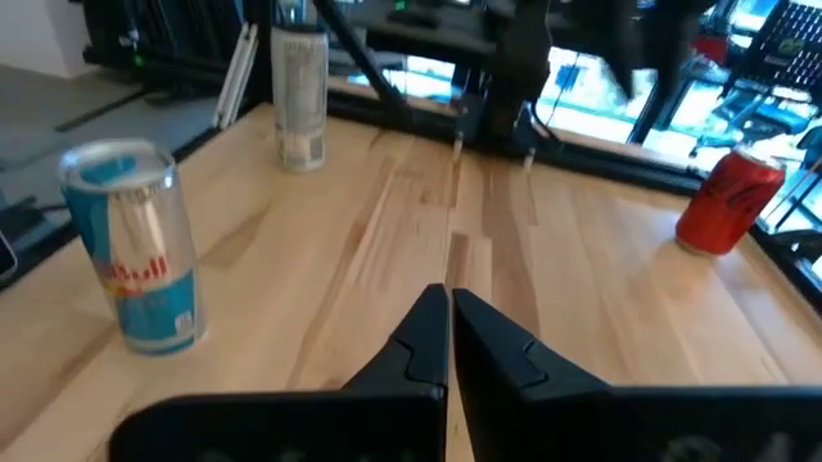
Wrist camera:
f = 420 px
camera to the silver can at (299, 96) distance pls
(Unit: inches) 17.2 inches
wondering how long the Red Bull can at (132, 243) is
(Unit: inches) 5.5 inches
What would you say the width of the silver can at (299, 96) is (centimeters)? 5.4 centimeters
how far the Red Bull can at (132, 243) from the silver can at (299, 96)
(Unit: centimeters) 26.3 centimeters
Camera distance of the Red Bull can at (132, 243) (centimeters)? 22.2 centimeters
